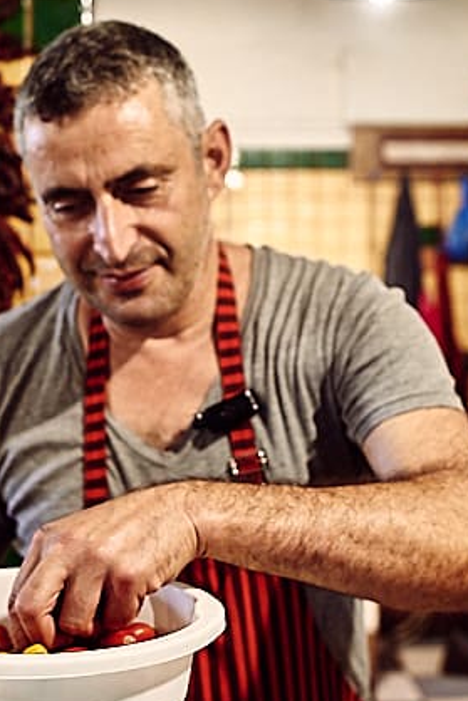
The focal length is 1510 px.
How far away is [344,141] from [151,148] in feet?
15.3

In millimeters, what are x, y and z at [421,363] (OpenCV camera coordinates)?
(259, 17, 2097)

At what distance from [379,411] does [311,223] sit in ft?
15.7

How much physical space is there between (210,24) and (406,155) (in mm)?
1023

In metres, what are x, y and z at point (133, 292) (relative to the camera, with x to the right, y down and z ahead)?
(-0.14, -0.08, 2.09)

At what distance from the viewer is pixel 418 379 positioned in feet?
6.80

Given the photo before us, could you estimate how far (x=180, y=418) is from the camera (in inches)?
85.4

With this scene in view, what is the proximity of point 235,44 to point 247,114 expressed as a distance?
1.00 feet

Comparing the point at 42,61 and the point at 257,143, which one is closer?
the point at 42,61

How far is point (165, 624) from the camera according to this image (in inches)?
63.7

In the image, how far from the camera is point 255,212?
22.2ft

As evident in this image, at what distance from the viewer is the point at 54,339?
227cm

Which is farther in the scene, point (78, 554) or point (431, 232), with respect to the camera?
point (431, 232)

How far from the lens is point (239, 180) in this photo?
263 inches

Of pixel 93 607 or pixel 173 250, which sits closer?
pixel 93 607

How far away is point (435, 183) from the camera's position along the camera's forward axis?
676 centimetres

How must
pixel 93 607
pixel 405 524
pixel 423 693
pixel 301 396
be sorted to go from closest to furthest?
pixel 93 607, pixel 405 524, pixel 301 396, pixel 423 693

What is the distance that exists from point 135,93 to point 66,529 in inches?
29.4

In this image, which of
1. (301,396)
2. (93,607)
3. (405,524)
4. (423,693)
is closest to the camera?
(93,607)

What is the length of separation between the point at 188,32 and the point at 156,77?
4.41 m

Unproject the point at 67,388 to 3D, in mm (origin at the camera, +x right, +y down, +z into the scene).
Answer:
(-247, 56, 2236)

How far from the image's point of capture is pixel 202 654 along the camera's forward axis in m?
1.97

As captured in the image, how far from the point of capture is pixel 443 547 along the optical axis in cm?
181
